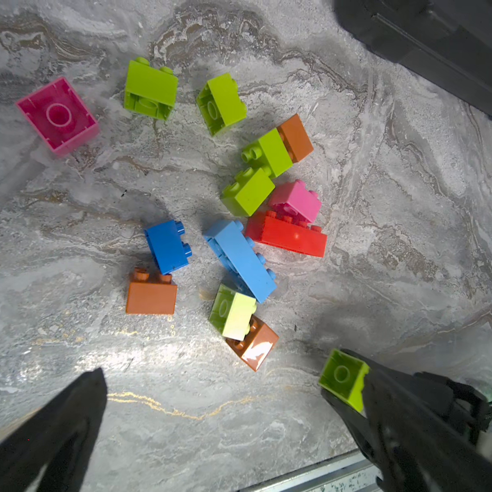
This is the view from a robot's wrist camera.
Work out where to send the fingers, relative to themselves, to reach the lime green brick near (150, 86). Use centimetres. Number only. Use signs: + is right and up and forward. [-5.4, 8.7, 13.9]
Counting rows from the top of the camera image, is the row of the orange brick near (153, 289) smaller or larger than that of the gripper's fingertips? smaller
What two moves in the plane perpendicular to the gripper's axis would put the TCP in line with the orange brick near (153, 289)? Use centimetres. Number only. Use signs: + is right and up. [-5.4, -2.7]
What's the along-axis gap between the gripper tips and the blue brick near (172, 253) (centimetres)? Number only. 10.0
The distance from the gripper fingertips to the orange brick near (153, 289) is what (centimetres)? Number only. 10.5
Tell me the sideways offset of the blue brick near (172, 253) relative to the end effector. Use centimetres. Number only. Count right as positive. -4.2
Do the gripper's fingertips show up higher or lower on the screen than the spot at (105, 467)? higher
